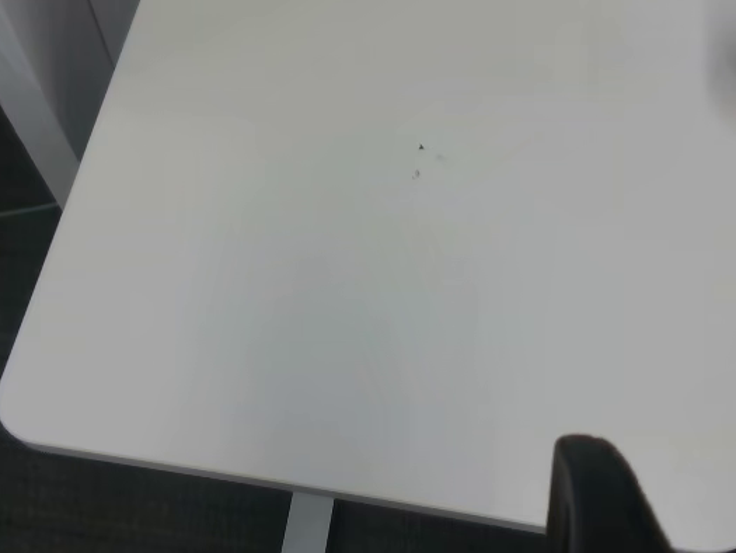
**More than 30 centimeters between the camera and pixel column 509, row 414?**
Yep.

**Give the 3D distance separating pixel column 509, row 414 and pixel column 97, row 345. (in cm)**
24.7 centimeters.

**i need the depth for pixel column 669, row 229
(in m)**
0.546 meters.

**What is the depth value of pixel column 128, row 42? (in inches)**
24.4 inches.

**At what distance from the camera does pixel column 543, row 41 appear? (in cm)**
61.7 centimeters.

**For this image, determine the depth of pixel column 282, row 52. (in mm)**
614 millimeters.

